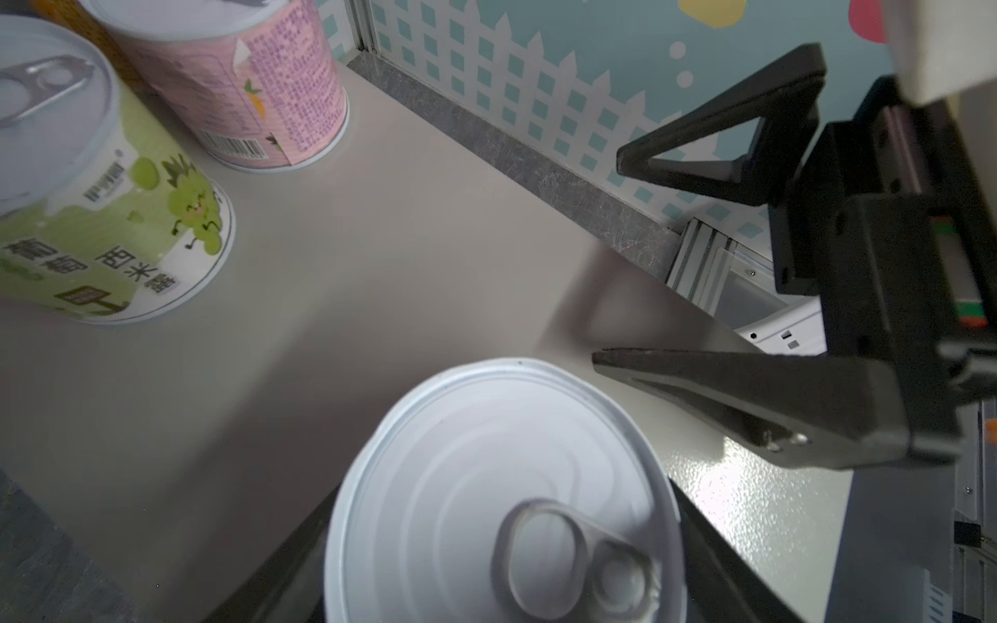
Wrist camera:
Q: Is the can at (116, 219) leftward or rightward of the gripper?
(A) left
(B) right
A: A
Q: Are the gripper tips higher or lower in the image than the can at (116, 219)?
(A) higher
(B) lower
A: B
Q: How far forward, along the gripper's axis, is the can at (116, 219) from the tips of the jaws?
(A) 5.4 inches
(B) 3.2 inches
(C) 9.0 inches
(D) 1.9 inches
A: D
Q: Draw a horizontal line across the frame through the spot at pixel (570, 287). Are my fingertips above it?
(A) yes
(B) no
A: B
